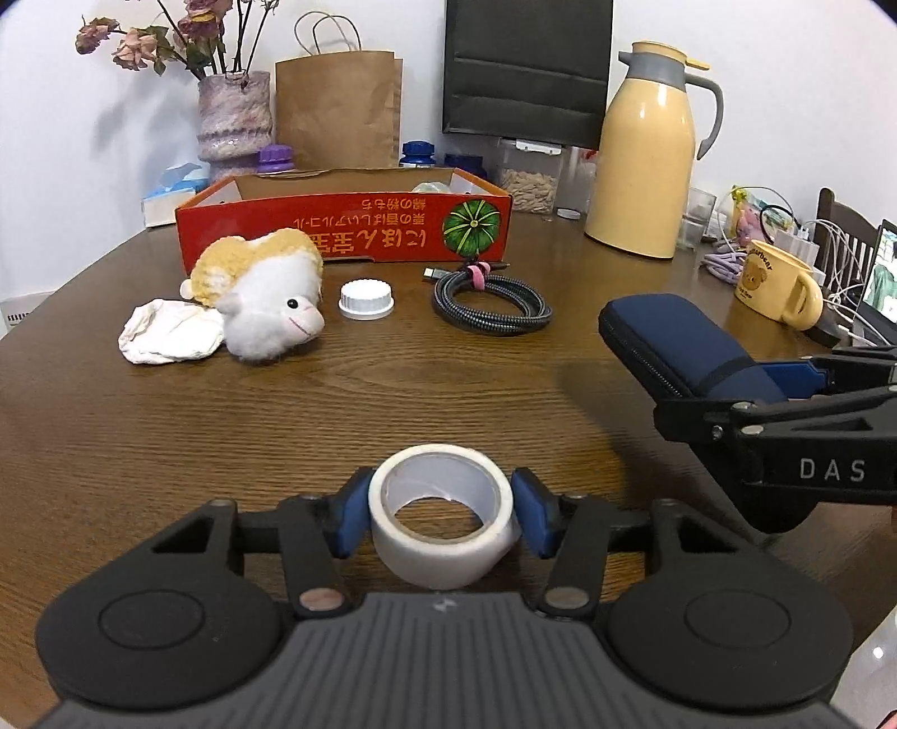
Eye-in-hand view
Query: If a person looks straight into the lens, is the tall yellow thermos jug on their right side relative to the white ribbed bottle cap at pixel (x=365, y=300)? Format: JSON
Result: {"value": "no"}
Query: If I tell a helper to swap the white ribbed bottle cap at pixel (x=365, y=300) with the tall yellow thermos jug, in which direction would they carry the white ribbed bottle cap at pixel (x=365, y=300) across the image, right or left? Format: JSON
Result: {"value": "right"}
Query: A person faces the camera. To push the yellow bear-print cup toward the crumpled white tissue, which way should they slide it, their right or left? Format: JSON
Result: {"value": "right"}
